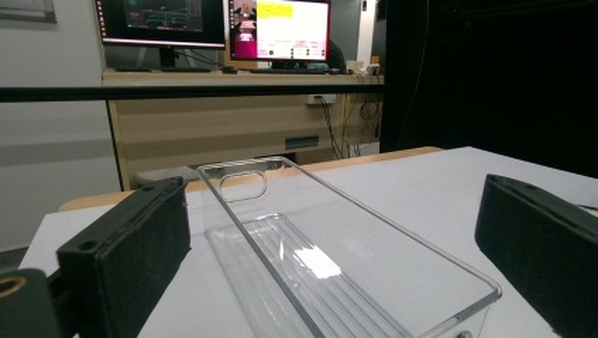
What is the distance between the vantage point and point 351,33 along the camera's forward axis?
463.2cm

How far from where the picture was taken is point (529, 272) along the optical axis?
0.253 feet

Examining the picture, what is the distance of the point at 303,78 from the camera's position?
1622mm

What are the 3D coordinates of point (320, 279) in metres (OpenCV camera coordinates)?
(0.019, 0.095, 0.259)

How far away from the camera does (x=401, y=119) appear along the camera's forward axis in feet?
5.310

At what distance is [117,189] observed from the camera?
131.9 centimetres

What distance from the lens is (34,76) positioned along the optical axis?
1071 millimetres

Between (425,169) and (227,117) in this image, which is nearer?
(425,169)

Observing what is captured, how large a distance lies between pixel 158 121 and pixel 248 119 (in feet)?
1.368

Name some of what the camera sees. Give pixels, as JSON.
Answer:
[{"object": "clear plastic tray", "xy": [332, 259]}]

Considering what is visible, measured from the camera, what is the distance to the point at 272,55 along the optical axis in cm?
183.2

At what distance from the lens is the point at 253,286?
0.679ft

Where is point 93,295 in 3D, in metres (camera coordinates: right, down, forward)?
(-0.038, 0.024, 0.057)

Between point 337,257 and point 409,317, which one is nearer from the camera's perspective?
point 409,317

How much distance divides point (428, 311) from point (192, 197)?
1.070 feet

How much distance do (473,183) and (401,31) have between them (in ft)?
3.984

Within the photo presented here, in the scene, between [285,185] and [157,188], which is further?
[285,185]

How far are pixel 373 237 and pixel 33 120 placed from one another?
4.485 ft
